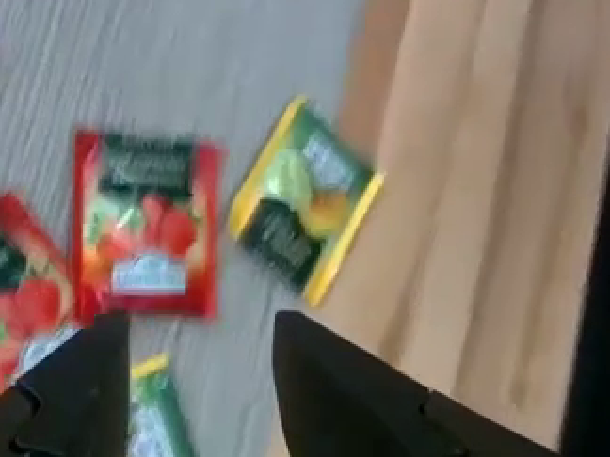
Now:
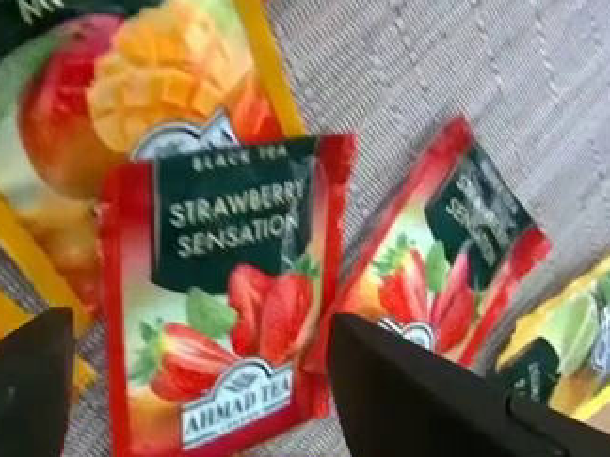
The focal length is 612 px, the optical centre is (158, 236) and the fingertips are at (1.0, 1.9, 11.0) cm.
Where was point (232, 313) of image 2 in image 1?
[0, 323]
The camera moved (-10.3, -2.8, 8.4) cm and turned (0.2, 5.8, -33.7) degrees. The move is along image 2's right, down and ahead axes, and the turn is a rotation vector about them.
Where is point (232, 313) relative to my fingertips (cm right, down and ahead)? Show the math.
Same point in image 1: (0, 323)
Lens distortion: small
Corrected for the turn = (0, 323) rotated by (-0.2, -5.8, 33.7) degrees = (-88, 204)
Parallax in x = -88 - 232 = -320 px
Pixels from centre = -88 - 158 = -246 px
Depth = (focal length × move right - pixels from centre × move ahead) / parallax = (612 × (-10.3) - (-246) × 8.4) / (-320) = (-6303.6 - (-2066.4)) / (-320) = -4237.2 / (-320) = 13.2 cm
Right of the camera = (x - centre x) × depth / focal length = (232 - 158) × 13.2 / 612 = 1.6 cm
Down from the camera = (y - centre y) × depth / focal length = (313 - 236) × 13.2 / 612 = 1.7 cm
Offset = (right, down, depth) - fingertips = (1.6, 1.7, 13.2) - (1.0, 1.9, 11.0) = (0.6, -0.2, 2.2) cm
Would closing now pinch that exact spot? no
